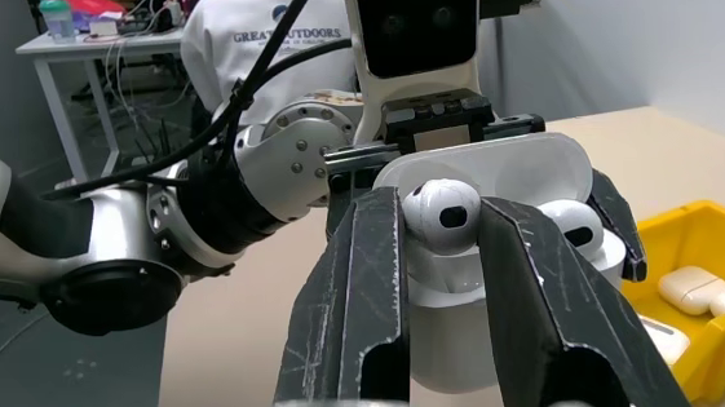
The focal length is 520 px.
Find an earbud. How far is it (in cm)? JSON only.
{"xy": [442, 211], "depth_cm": 9.8}
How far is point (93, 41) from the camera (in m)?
1.452
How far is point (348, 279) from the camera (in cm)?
6.7
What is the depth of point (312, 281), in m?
0.068
